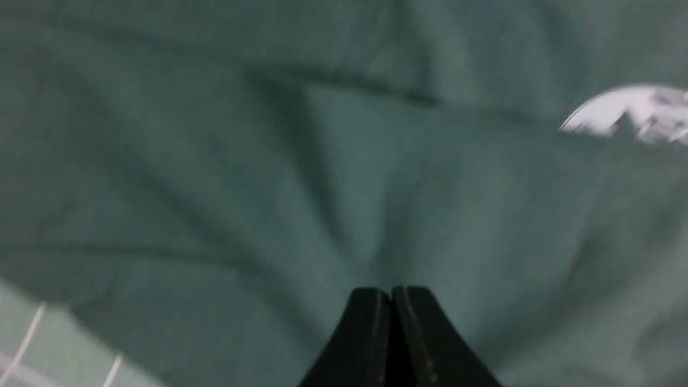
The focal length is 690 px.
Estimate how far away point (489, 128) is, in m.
0.305
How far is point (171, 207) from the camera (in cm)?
33.2
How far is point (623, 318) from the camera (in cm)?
28.0
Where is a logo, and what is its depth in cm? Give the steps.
Pixel: (657, 123)
Edges: (656, 142), (664, 86)
Size in pixels = sqrt((664 - 656)^2 + (142 - 86)^2) = 57 px
Actual size: about 2.5 cm
Distance = focal length * actual size / size in pixels = 690 * 2.5 / 57 = 30.3 cm
